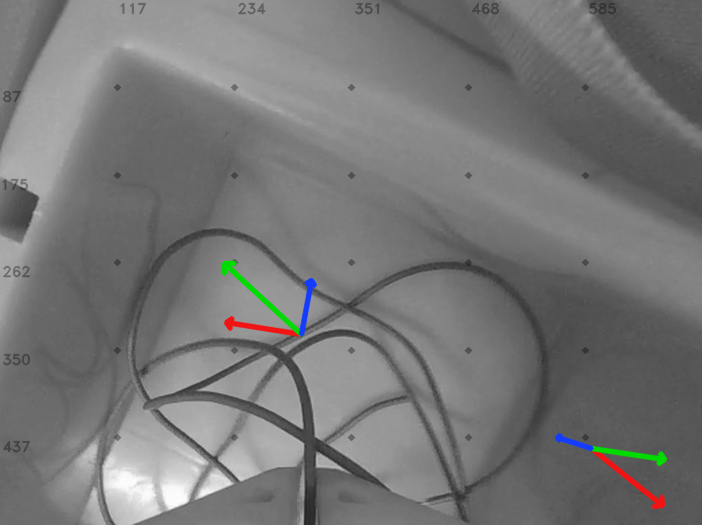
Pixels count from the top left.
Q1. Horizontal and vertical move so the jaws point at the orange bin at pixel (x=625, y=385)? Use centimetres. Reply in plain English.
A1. Needs 6.3 centimetres to the right and 1.2 centimetres up to point at the orange bin at pixel (x=625, y=385).

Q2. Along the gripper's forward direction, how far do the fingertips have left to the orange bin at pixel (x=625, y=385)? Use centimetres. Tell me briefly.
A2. 1.7 centimetres ahead.

